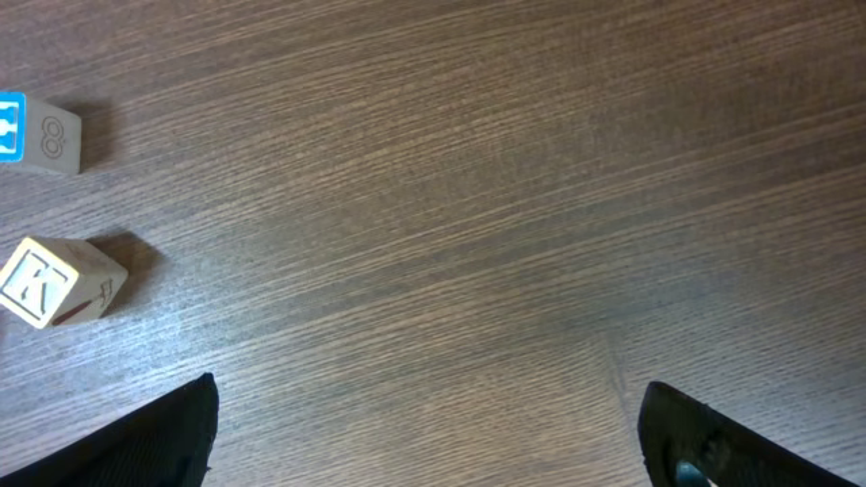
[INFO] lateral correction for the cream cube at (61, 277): left
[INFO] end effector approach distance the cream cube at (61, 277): 3 inches
